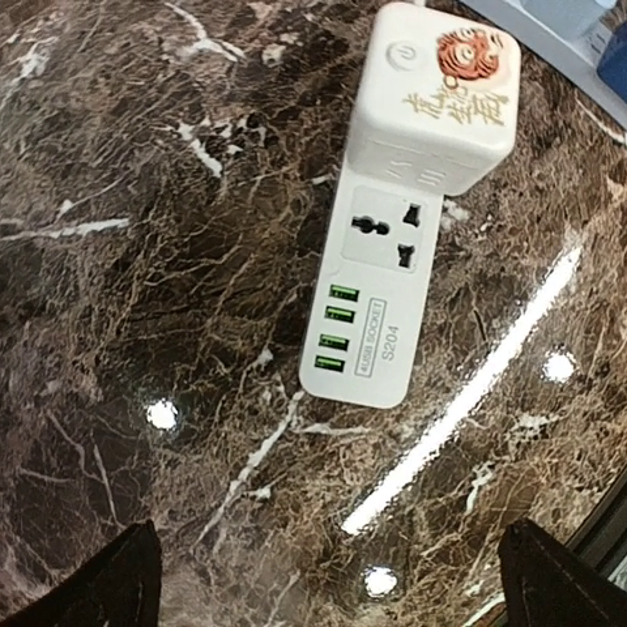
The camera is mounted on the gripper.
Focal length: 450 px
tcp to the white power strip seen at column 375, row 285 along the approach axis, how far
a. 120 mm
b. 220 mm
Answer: a. 120 mm
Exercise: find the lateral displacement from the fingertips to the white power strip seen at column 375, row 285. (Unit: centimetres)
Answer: 1.8 cm to the right
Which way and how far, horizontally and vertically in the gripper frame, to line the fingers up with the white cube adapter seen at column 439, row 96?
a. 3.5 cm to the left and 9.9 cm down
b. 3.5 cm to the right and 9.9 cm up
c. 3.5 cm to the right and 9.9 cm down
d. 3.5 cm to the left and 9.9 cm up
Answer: b. 3.5 cm to the right and 9.9 cm up
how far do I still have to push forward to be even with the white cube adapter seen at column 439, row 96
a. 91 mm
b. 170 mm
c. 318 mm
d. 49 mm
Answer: a. 91 mm
